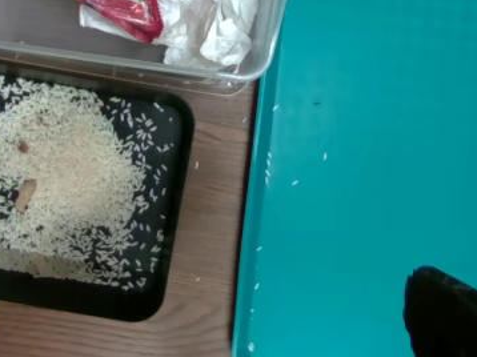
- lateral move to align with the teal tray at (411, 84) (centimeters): right: 18.7
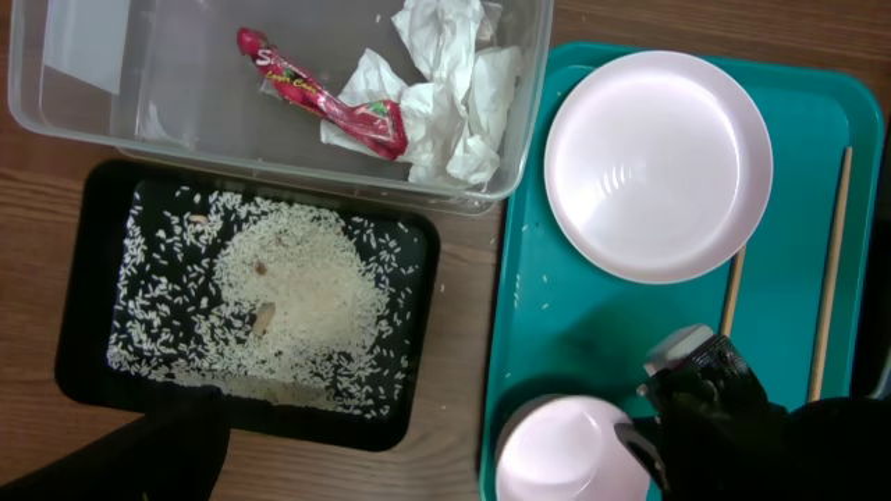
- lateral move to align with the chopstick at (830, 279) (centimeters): right: 33.0
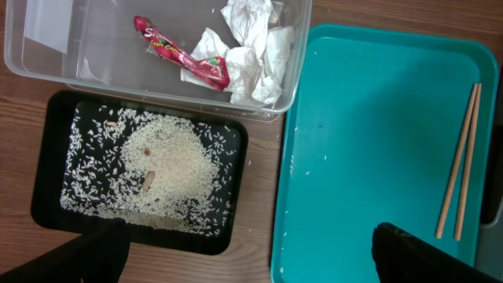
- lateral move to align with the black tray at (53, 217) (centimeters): left: 29.2
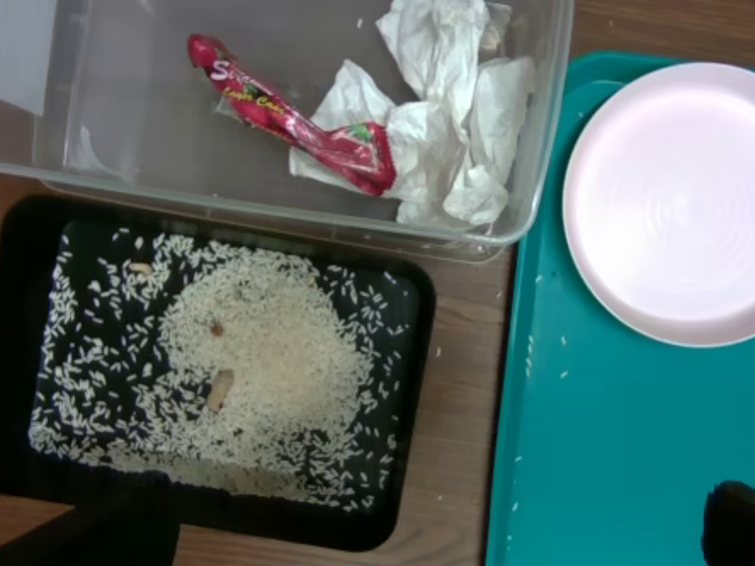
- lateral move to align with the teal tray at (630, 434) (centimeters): right: 13.0
